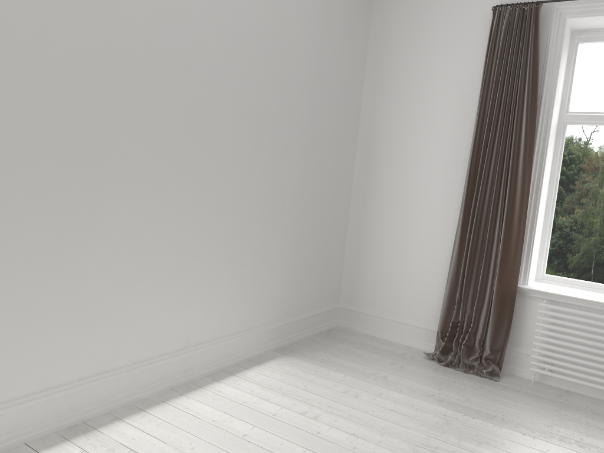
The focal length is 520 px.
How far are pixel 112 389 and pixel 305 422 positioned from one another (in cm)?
103

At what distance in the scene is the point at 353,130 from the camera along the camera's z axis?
4513 mm

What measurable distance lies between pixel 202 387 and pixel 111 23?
2055 mm

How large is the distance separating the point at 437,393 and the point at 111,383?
2.02 meters

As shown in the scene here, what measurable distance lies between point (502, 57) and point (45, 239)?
10.8 feet

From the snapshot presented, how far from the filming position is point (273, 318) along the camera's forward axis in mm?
3904

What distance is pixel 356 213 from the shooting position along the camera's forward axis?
4625mm

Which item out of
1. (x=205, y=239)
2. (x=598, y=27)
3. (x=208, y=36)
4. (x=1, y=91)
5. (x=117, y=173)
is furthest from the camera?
(x=598, y=27)

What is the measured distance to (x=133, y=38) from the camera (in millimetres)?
2562

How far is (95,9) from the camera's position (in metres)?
2.37

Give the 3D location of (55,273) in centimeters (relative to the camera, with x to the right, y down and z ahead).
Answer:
(-113, 22, 239)

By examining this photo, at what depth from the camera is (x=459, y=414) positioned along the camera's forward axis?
123 inches

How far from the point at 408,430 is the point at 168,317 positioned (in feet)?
4.85

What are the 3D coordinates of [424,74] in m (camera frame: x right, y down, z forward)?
(1.00, -1.24, 4.25)

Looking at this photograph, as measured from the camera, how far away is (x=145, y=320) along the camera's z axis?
2869mm

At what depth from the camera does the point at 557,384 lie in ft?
12.3

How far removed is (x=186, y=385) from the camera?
314 centimetres

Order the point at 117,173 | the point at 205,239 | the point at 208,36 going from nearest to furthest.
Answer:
the point at 117,173, the point at 208,36, the point at 205,239

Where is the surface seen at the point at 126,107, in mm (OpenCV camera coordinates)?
(-866, -586, 2581)

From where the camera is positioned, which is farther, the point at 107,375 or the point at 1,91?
the point at 107,375

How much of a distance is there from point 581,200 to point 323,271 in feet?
6.81

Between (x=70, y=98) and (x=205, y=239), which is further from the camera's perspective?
(x=205, y=239)

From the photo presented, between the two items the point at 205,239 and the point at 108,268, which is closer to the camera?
the point at 108,268
